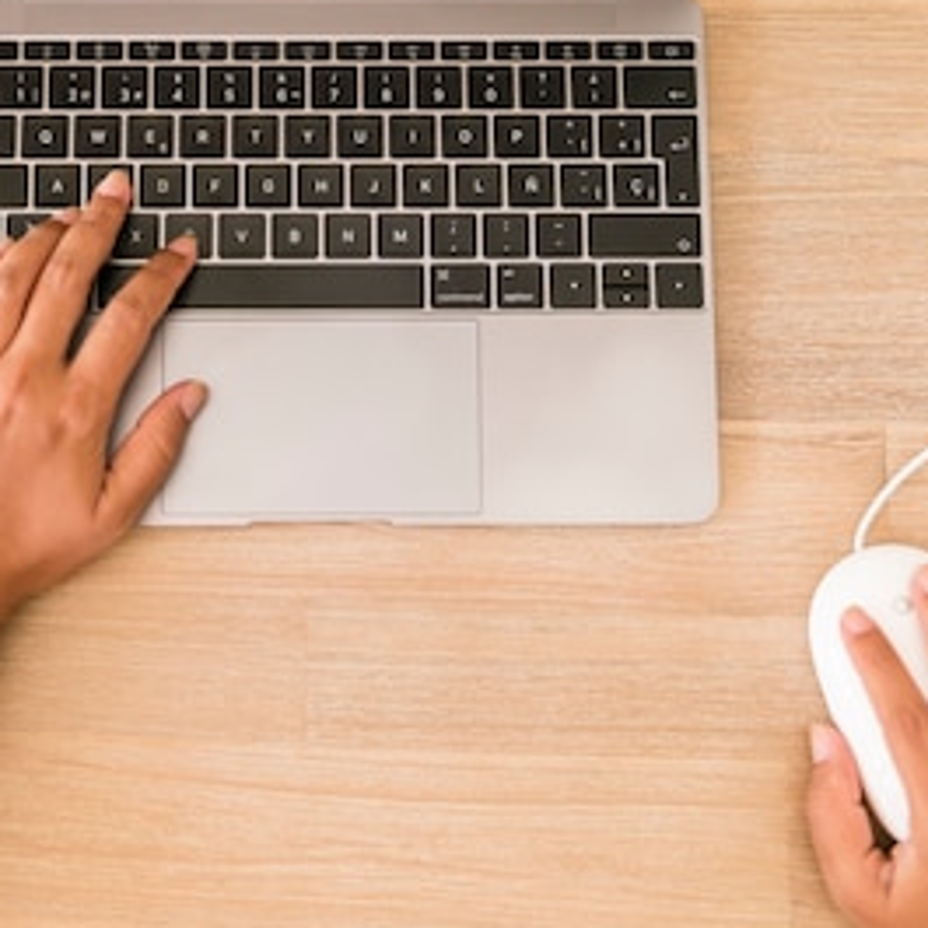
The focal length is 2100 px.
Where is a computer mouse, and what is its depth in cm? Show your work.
Location: (905, 635)
Endpoints: (877, 548), (898, 838)
Apparent size = sqrt((898 - 877)^2 + (838 - 548)^2) = 291 px
Physical size ≈ 10.4 cm
Distance = focal length * physical size / apparent size = 2100 * 10.4 / 291 = 75.1 cm
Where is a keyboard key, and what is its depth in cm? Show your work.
Location: (288, 285)
Endpoints: (99, 285), (421, 285)
Apparent size = 421 - 99 = 322 px
Physical size ≈ 11.8 cm
Distance = focal length * physical size / apparent size = 2100 * 11.8 / 322 = 77.0 cm
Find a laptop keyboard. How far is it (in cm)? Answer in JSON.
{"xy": [344, 166], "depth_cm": 77.3}
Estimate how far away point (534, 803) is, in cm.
75.7
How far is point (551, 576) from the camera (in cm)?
76.8
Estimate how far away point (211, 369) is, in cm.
76.6
